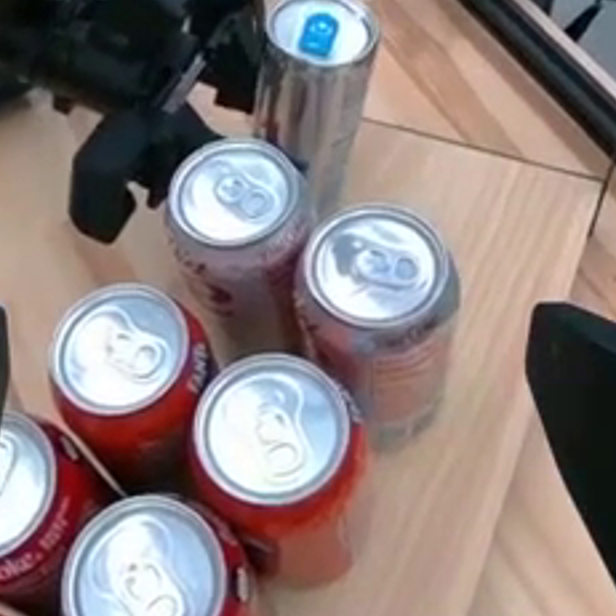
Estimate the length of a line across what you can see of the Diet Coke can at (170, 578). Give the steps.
Physical size ~ 6.2 cm
Endpoints: (65, 578), (252, 578)
Apparent size = 252 - 65 = 187 px
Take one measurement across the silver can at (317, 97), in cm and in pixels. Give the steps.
Physical size ~ 4.9 cm
Endpoints: (259, 85), (361, 107)
Apparent size = sqrt((361 - 259)**2 + (107 - 85)**2) = 104 px
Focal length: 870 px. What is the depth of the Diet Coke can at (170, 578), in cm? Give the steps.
Depth = focal length * physical size / apparent size = 870 * 6.2 / 187 = 28.8 cm
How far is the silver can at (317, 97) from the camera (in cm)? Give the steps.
Depth = focal length * physical size / apparent size = 870 * 4.9 / 104 = 41.0 cm
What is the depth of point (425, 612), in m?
0.37
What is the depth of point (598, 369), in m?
0.09
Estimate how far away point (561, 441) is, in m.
0.10
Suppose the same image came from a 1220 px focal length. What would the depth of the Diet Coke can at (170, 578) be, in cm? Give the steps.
Depth = focal length * physical size / apparent size = 1220 * 6.2 / 187 = 40.4 cm
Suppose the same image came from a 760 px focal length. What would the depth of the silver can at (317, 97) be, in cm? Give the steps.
Depth = focal length * physical size / apparent size = 760 * 4.9 / 104 = 35.8 cm
